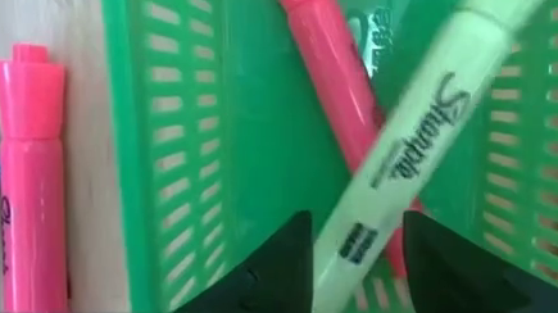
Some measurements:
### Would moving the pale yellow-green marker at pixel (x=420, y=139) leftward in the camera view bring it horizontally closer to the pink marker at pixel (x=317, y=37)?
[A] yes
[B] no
A

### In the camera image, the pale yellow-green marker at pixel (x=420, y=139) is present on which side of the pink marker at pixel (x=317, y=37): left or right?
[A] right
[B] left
A

